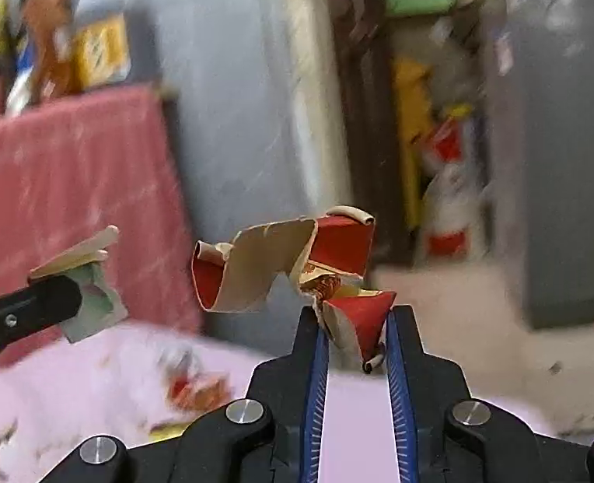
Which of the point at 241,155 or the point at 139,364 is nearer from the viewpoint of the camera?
the point at 139,364

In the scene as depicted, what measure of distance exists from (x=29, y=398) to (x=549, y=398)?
3.180ft

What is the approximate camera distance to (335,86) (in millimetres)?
736

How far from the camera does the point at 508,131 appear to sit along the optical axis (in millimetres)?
1104

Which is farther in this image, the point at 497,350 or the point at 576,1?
the point at 497,350

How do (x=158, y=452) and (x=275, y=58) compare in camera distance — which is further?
(x=275, y=58)

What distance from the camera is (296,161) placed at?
2.467ft

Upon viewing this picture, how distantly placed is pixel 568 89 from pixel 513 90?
13.4 cm

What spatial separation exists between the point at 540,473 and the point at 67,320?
177 mm

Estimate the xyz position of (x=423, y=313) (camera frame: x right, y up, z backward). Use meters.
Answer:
(0.362, -0.214, -1.348)

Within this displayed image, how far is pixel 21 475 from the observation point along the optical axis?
11.27 inches

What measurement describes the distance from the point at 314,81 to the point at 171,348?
18.11 inches

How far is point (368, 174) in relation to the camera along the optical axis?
154.7 centimetres

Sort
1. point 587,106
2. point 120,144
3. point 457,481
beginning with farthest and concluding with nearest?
point 587,106
point 120,144
point 457,481

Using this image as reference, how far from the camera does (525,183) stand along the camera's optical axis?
0.989 meters

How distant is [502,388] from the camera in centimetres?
97.4

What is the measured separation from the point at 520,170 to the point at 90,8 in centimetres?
96.2

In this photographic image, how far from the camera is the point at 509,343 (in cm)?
112.4

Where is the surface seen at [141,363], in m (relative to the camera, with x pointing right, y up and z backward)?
(-0.144, -0.113, -0.416)

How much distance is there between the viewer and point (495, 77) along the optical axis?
1.128 metres

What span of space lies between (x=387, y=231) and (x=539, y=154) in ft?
2.312

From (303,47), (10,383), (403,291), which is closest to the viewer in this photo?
(10,383)

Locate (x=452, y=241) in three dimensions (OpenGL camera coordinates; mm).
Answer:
(542, -5, -1611)
